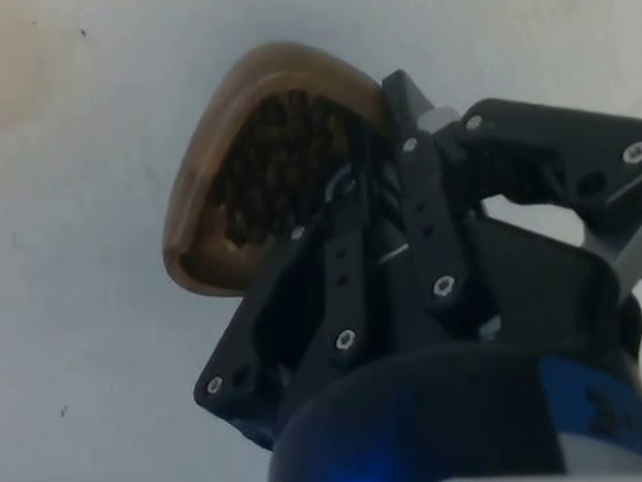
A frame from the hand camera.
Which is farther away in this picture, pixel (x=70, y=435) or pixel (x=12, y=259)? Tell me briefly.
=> Looks like pixel (x=70, y=435).
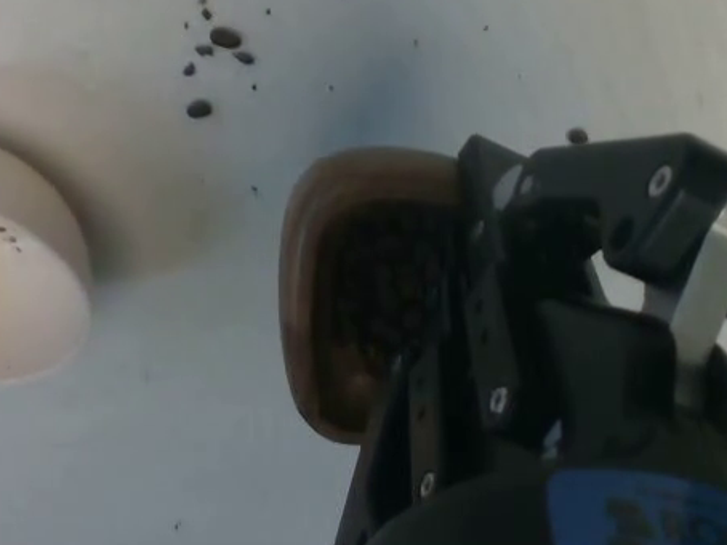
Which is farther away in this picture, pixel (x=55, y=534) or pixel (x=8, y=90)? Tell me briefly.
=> Looks like pixel (x=55, y=534).
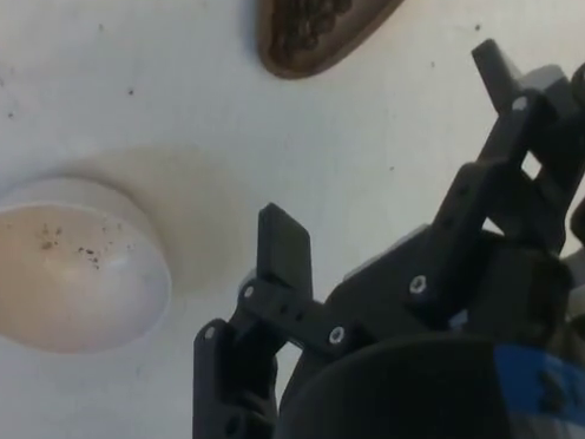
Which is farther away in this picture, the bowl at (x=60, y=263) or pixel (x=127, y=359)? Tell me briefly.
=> Looks like pixel (x=127, y=359).
